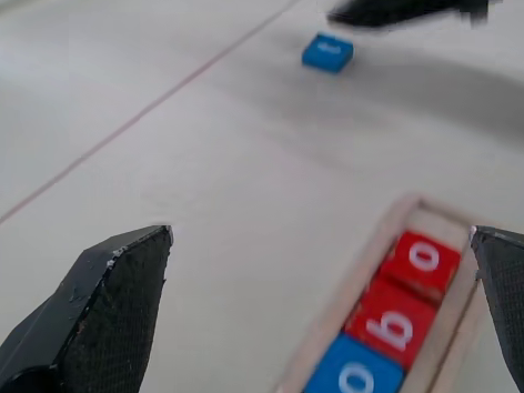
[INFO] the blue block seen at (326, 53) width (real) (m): 0.033
